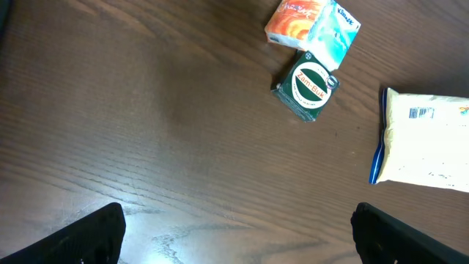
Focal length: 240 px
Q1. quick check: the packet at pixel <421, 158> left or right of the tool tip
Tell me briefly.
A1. The packet at pixel <421, 158> lies to the gripper's right.

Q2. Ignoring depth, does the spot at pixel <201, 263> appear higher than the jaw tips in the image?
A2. No.

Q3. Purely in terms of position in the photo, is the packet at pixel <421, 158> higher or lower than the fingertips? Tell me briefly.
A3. In the photo, the packet at pixel <421, 158> appears higher than the fingertips.

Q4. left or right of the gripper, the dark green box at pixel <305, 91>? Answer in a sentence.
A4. Measured against the claw, the dark green box at pixel <305, 91> lies right.

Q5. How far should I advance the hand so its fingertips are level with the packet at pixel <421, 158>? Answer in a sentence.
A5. Moving straight along its axis, the tool tip reaches the level of the packet at pixel <421, 158> after 227 millimetres.

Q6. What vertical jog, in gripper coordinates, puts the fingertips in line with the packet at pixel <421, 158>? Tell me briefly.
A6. Shift 115 millimetres down.

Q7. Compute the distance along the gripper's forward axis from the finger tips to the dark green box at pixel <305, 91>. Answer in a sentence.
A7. In the gripper's forward direction, the gap from the tips to the dark green box at pixel <305, 91> measures 207 millimetres.

